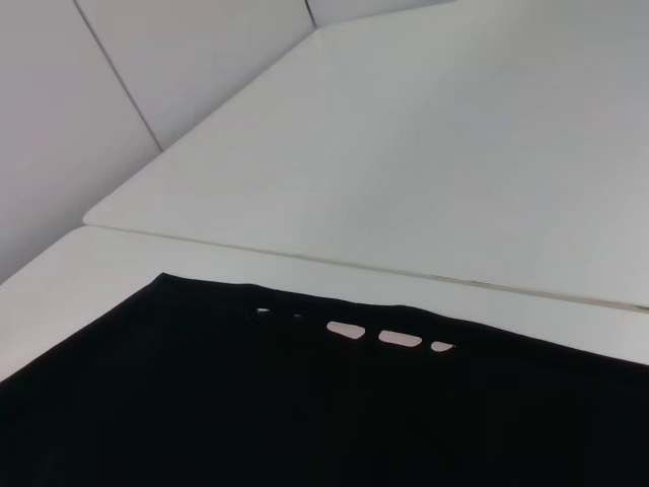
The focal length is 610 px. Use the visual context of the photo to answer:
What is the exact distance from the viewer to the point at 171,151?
923mm

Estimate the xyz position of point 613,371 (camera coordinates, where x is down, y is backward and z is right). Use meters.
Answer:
(0.069, -0.339, 0.154)

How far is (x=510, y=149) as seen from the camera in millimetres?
575

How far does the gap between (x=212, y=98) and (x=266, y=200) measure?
1.356ft

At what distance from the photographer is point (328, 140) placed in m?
0.74

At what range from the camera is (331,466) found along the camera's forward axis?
36.1 centimetres

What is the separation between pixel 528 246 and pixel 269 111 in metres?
0.55

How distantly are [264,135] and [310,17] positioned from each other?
427mm

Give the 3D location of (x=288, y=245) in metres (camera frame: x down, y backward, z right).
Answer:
(0.000, -0.582, -0.040)

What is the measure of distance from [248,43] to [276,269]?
2.058 ft

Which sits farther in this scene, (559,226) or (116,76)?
(116,76)

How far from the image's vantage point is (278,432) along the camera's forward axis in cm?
39.6

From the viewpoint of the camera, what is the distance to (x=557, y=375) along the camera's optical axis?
35.2 cm

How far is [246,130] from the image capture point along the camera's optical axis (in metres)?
0.88

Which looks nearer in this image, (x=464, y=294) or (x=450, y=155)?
(x=464, y=294)

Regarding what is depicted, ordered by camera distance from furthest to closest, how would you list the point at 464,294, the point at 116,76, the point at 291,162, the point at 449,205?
the point at 116,76 > the point at 291,162 > the point at 449,205 > the point at 464,294

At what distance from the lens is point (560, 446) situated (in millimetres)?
317

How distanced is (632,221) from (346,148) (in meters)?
0.35

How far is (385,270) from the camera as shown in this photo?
49.4cm

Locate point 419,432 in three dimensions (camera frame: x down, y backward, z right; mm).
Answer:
(108, -355, 51)

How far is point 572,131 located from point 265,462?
39.4cm

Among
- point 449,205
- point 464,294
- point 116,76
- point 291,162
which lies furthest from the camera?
point 116,76
